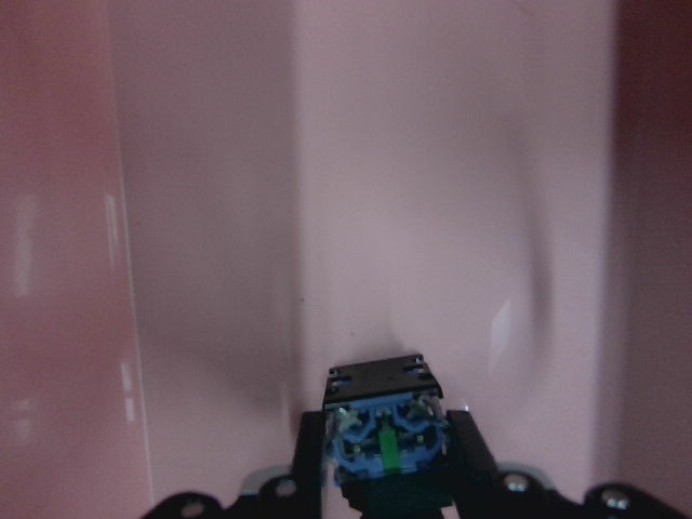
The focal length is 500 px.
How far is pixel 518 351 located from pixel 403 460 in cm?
5.3

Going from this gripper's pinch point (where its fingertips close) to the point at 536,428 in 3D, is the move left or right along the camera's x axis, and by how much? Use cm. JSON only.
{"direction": "right", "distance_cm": 5.1}

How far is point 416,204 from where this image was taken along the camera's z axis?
0.524ft

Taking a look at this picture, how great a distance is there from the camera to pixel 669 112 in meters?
0.152

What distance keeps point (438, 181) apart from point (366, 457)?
86mm

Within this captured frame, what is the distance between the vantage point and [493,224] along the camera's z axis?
15.9 centimetres

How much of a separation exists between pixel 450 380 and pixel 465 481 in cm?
4.1

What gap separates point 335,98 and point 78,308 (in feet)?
0.347

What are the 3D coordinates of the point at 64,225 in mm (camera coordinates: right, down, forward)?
(-89, -11, 157)

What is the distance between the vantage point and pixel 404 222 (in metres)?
0.161

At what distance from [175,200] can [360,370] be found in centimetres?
8.1

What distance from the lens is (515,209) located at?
0.158 meters

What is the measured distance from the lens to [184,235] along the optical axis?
0.538 feet

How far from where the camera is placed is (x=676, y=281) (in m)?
0.159

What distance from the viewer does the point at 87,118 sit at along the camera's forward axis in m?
0.159

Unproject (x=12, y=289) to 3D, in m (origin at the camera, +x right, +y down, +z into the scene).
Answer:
(-0.094, 0.008, 0.140)

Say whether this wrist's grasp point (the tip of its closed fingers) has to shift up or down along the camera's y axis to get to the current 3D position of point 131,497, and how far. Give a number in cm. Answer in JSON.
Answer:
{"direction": "down", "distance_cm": 2.6}

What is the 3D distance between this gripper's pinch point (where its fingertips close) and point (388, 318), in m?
0.039

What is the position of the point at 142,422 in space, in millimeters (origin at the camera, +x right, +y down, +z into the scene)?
(-71, 56, 174)

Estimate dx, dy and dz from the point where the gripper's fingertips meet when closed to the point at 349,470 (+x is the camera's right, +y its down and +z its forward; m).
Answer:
(-0.012, 0.003, -0.016)

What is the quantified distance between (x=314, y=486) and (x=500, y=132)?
114mm

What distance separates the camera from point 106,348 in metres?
0.168
